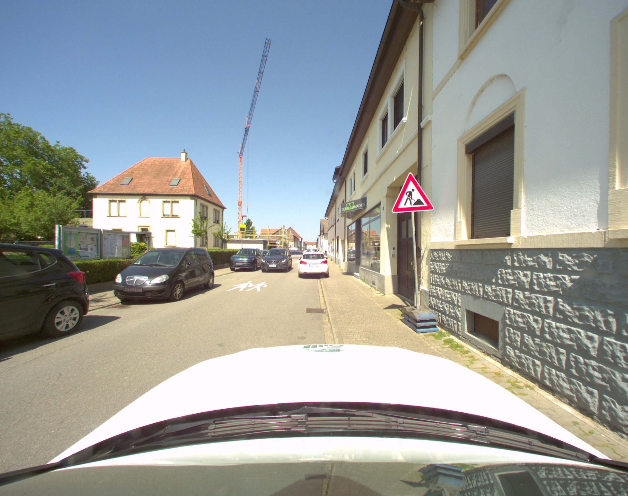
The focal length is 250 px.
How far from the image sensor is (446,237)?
178 inches

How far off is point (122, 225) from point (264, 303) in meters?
31.6

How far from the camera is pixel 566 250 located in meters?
2.31

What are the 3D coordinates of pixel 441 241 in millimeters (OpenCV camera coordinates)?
(2383, -119, 4581)

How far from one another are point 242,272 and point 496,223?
1582 centimetres

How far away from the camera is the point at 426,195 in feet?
16.6

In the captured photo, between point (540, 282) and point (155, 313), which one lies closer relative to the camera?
point (540, 282)

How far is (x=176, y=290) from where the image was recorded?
24.9 feet

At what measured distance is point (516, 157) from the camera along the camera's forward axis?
9.61ft

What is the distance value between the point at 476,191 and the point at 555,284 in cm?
190

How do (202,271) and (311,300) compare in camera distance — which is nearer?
(311,300)

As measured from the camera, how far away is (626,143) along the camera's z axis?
1.92 meters

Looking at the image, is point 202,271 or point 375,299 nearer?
point 375,299

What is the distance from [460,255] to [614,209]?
6.82ft

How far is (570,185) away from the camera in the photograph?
233cm

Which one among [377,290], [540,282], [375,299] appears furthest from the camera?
[377,290]

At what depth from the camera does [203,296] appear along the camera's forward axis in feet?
27.5

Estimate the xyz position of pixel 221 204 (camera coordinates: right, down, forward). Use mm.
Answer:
(-14375, -6731, 39689)

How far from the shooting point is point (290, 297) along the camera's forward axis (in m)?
8.33

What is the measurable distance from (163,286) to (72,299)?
2.51m

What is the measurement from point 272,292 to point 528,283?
7.69 m

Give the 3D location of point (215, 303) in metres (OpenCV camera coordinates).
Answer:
(-2.78, 1.57, 7.13)

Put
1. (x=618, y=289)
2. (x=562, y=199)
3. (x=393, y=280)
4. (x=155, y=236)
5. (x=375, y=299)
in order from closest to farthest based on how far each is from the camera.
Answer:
(x=618, y=289) → (x=562, y=199) → (x=375, y=299) → (x=393, y=280) → (x=155, y=236)
